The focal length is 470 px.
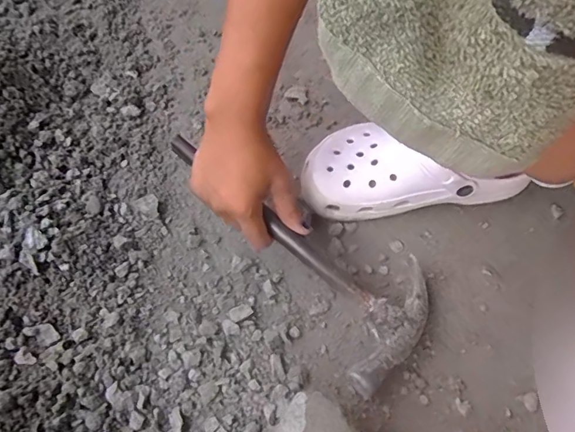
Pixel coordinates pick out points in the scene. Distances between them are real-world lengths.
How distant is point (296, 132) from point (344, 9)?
0.369m

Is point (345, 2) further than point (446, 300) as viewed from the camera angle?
No

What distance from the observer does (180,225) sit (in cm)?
48.9

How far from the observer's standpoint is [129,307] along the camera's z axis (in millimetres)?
445

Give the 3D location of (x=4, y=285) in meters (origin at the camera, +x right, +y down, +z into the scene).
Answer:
(-0.255, 0.063, 0.423)

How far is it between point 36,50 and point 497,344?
0.600 metres

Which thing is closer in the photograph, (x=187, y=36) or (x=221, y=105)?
(x=221, y=105)

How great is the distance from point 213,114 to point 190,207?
0.137 metres

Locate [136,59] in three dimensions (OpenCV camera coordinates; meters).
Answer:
(-0.190, -0.197, 0.591)

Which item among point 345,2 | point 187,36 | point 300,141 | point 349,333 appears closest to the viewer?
point 345,2

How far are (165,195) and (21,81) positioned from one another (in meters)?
0.215

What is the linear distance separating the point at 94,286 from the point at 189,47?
32.9 cm

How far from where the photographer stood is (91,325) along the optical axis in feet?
1.417

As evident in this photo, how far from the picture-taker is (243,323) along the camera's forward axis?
0.437 meters

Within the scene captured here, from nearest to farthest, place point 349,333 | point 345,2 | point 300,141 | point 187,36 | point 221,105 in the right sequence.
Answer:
point 345,2
point 221,105
point 349,333
point 300,141
point 187,36

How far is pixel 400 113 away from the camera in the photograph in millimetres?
193

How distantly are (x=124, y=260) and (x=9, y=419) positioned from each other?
163 millimetres

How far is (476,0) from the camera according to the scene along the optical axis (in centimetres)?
15.6

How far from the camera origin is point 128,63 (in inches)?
23.11

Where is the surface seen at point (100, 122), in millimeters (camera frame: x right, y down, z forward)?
(-214, -107, 539)

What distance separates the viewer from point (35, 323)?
41.8cm

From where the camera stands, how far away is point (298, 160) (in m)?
0.521

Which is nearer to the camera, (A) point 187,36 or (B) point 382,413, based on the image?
(B) point 382,413
